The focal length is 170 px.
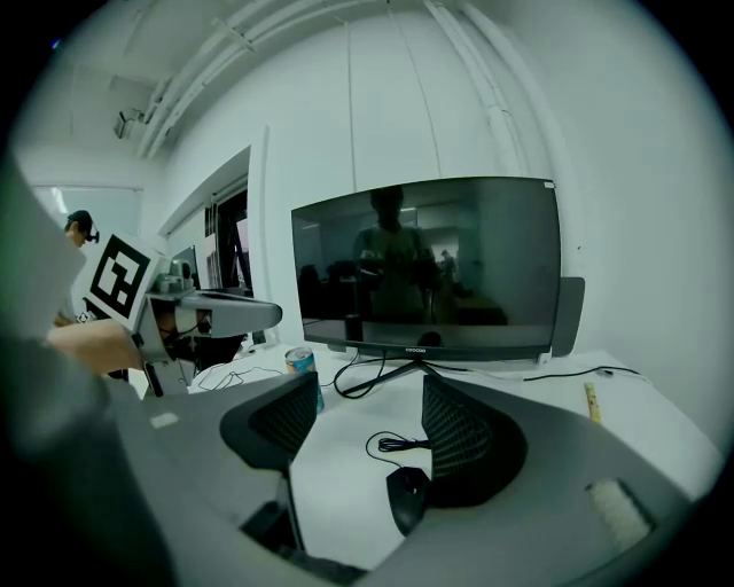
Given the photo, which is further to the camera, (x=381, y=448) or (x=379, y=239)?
(x=379, y=239)

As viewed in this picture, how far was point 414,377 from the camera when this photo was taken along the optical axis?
1.370ft

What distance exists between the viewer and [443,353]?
345mm

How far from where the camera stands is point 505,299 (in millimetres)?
286

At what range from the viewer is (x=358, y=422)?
29.4 centimetres

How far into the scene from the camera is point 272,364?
51.0cm

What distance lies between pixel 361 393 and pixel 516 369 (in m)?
0.423

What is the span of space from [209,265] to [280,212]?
1096 millimetres

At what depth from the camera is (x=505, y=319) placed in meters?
0.291

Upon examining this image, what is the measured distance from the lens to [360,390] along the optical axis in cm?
38.6

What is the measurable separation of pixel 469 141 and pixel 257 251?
3.134ft

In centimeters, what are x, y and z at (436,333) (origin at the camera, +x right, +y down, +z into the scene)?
(14.0, 9.0, 34.3)

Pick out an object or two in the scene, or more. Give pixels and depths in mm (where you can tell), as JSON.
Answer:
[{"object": "small black computer mouse", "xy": [407, 497]}, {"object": "wide dark monitor", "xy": [424, 265], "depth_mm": 329}, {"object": "thin black cord", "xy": [390, 441]}, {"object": "small drink can", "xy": [301, 364], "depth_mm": 288}]

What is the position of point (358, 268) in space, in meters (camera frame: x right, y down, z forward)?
(-0.024, -0.047, 0.376)

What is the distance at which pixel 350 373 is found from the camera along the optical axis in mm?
462

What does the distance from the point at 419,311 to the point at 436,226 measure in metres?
0.172

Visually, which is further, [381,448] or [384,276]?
[384,276]

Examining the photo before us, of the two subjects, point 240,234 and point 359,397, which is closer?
point 359,397
